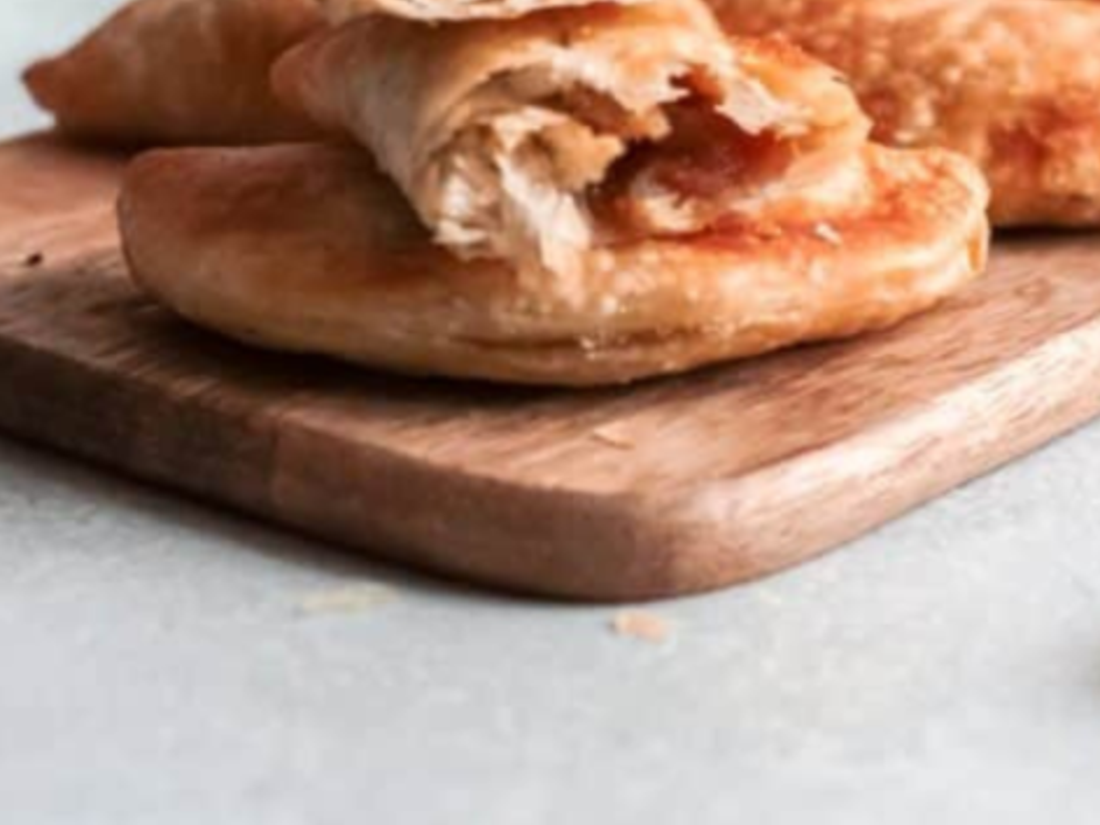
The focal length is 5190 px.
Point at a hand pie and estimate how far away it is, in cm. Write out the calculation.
Location: (504, 315)
Endpoints: (127, 252), (965, 280)
Size in pixels = √((965 - 127)² + (280 - 252)²) = 838 px
True size ≈ 10.1 cm
Distance = focal length · true size / size in pixels = 5190 · 10.1 / 838 = 62.6 cm
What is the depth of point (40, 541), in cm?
61.1
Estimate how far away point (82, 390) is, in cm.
63.0
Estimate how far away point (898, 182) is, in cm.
64.6
